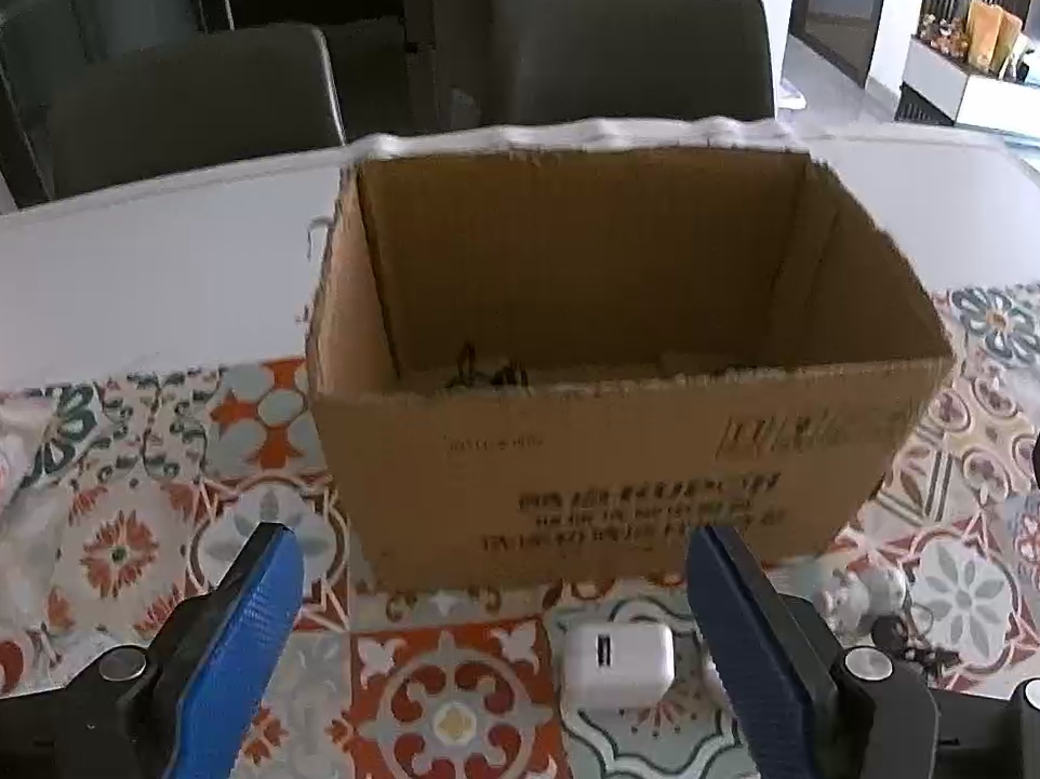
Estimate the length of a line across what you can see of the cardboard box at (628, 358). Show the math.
Physical span ≈ 20.1 cm
Endpoints: (618, 151), (640, 574)
Span in the image = sqrt((640 - 618)^2 + (574 - 151)^2) = 424 px
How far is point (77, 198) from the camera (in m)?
0.624
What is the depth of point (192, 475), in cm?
36.6
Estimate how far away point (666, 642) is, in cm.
24.8
